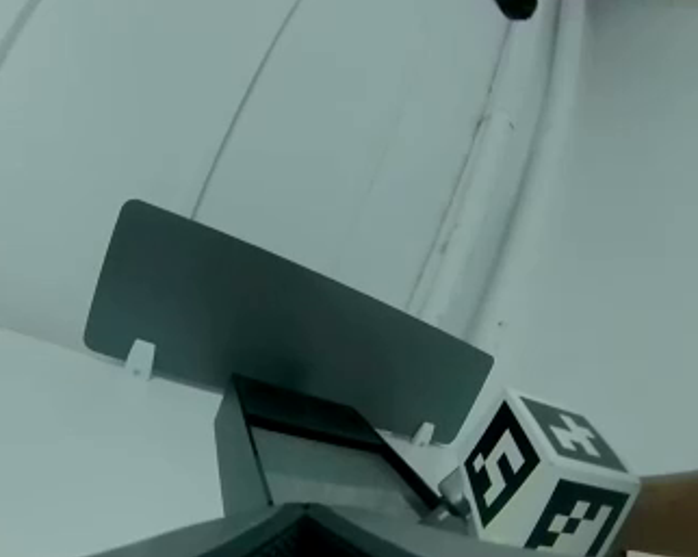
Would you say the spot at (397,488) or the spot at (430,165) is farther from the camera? The spot at (430,165)
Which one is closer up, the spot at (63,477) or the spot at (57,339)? The spot at (63,477)
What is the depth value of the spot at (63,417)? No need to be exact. 25 centimetres
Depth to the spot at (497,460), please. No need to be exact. 15 centimetres
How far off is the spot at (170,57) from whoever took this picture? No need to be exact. 51 centimetres
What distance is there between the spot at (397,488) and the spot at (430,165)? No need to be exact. 69 centimetres
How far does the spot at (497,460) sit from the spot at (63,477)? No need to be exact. 33 centimetres
